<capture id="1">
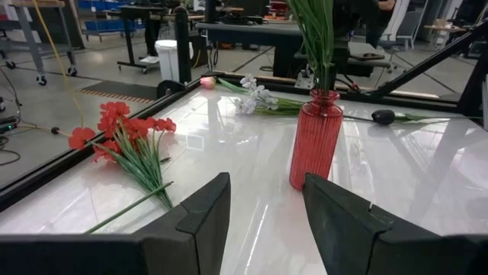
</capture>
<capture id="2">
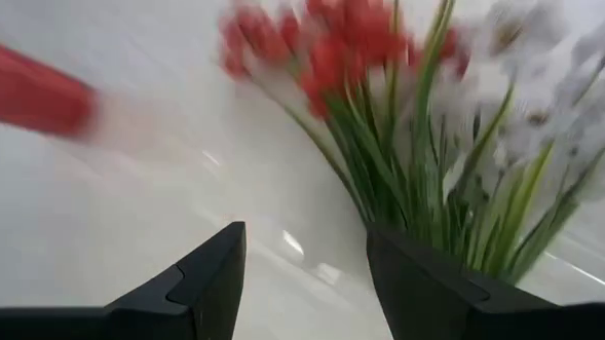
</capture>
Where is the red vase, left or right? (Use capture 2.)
left
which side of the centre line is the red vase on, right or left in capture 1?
right
